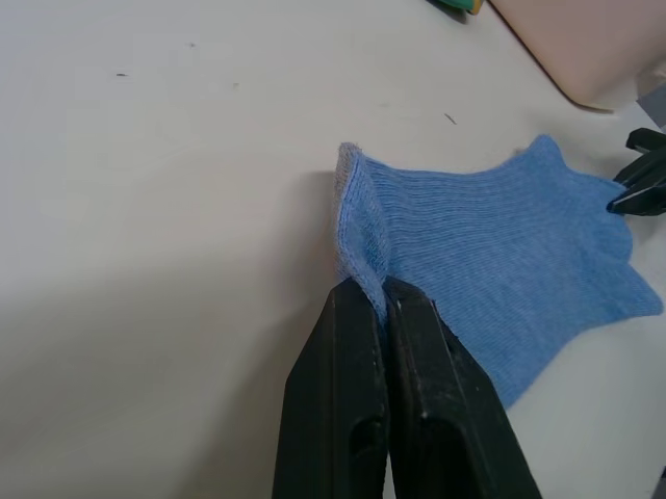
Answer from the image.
Looking at this photo, what's the depth of the spot at (x=260, y=422) (mm)?
82 mm.
What's the camera depth reading for the spot at (x=512, y=201) (mm)?
164 mm.
distance from camera to the spot at (x=109, y=287) (mm)?
80 mm.
